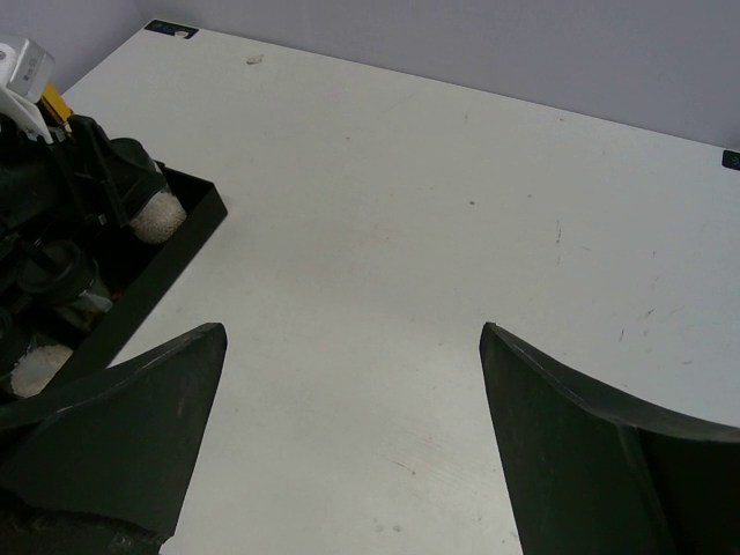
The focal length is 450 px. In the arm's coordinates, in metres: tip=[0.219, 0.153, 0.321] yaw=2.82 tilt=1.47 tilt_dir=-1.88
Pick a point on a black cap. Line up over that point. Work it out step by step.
Black cap: at (60, 272)
Spot straight below the gripper: (391, 489)
Offset right in the picture ~ -0.301 m
Offset up in the picture ~ 0.170 m
Picture right, in the arm's axes = (cos(yaw), sin(yaw)) = (cos(2.82), sin(2.82)) = (-0.949, 0.316)
Picture up, in the arm's axes = (-sin(yaw), cos(yaw)) = (-0.316, -0.949)
Move = offset right * picture right + offset up * picture up = -0.301 * (-0.949, 0.316) + 0.170 * (-0.316, -0.949) = (0.232, -0.256) m
Goal = tip + move = (0.219, 0.153) + (0.232, -0.256) = (0.451, -0.103) m
Distance to move = sqrt(0.232**2 + (-0.256)**2) = 0.345 m
Lined up before moving (within 0.02 m)? 0.345 >= 0.02, so no
